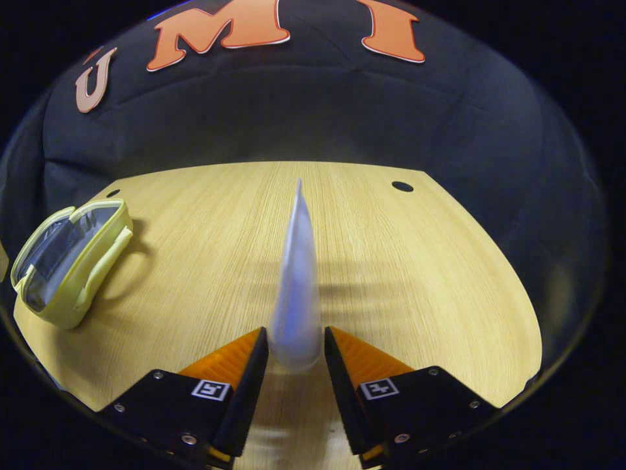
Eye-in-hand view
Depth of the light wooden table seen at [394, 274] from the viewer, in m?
0.251 m
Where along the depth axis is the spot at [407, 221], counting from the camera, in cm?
34.0 cm
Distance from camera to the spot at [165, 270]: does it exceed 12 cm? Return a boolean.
true
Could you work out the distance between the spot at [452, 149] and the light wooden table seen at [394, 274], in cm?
50.0 cm
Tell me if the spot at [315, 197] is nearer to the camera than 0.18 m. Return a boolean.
false
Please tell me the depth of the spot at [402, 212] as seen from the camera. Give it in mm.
362 mm
